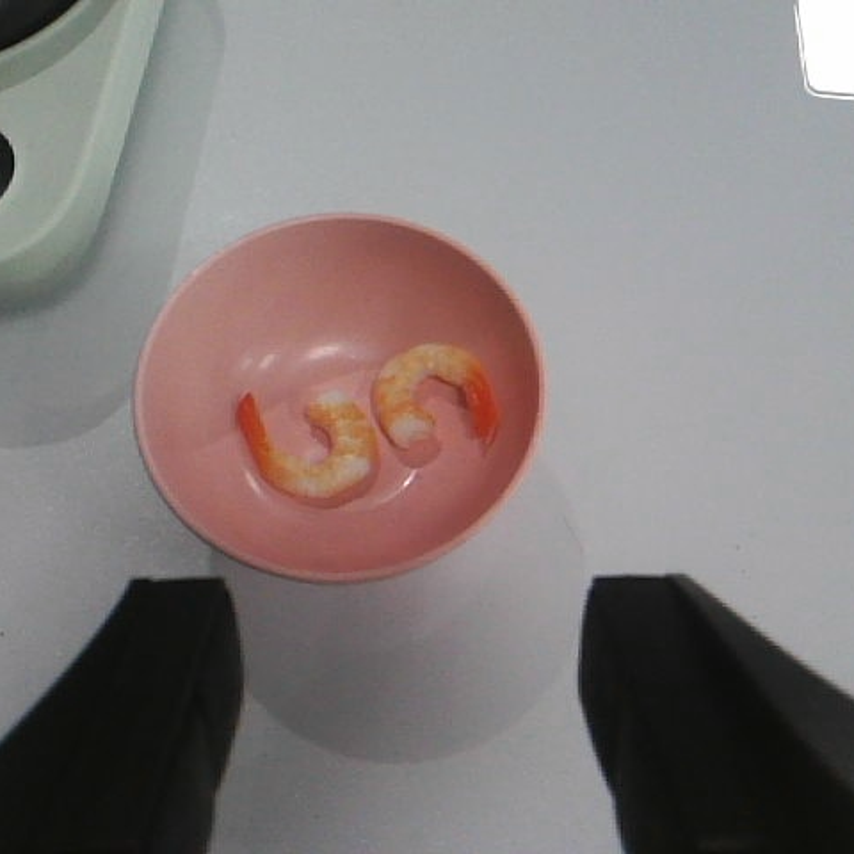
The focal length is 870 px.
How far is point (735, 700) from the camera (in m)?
0.092
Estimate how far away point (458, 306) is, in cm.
32.1
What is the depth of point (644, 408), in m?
0.344
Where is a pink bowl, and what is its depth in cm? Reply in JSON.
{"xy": [294, 315], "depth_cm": 33.2}
